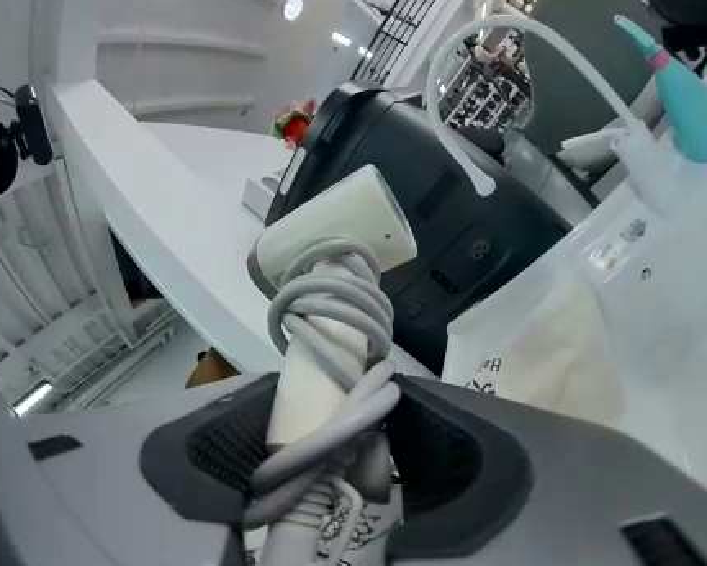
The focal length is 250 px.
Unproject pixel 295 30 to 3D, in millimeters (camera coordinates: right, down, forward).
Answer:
(-1182, -5349, 3562)

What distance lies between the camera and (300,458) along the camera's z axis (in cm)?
7.1

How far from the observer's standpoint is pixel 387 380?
9.6cm

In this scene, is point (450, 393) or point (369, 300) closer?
point (450, 393)

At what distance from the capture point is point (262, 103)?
15.319 feet

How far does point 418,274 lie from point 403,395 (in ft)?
1.840

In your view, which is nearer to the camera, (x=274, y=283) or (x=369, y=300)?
(x=369, y=300)

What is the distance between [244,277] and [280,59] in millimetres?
6089

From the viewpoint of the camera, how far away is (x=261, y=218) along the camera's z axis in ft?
6.643

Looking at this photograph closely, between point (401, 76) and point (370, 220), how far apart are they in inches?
251.51

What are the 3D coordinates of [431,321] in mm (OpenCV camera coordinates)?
(216, 109, 677)

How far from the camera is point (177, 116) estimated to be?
3.251 m

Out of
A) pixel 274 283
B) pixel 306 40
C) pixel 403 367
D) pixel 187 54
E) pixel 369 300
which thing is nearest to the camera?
pixel 369 300

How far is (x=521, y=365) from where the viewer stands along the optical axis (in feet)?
0.801

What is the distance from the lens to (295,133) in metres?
0.530

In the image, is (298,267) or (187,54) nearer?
(298,267)

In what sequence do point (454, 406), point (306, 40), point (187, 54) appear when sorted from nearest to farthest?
point (454, 406), point (187, 54), point (306, 40)

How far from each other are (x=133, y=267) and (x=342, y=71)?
20.285 feet

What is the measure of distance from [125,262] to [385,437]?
2898 mm

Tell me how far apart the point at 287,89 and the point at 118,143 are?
5926 mm

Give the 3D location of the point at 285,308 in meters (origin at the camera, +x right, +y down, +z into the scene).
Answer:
(-0.029, 0.011, 0.104)

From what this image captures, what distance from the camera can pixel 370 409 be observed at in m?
0.082

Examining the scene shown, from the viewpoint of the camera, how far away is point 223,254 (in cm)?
57.1
